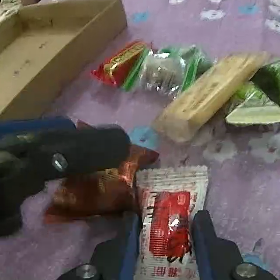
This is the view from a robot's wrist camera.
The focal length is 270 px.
Camera-wise, the spot at (169, 64) or the spot at (270, 139), which is closer? the spot at (270, 139)
depth of the spot at (201, 36)
[metres] Roughly is fine. 0.23m
Which is nearer to us in this shot, the spot at (221, 56) or the spot at (130, 238)? the spot at (130, 238)
How far is the spot at (130, 238) from the spot at (201, 36) in metres? Roughly is fine. 0.20m
Please tell me the depth of the spot at (99, 196) as seen from the camera. [metres] Roughly is fine. 0.13m
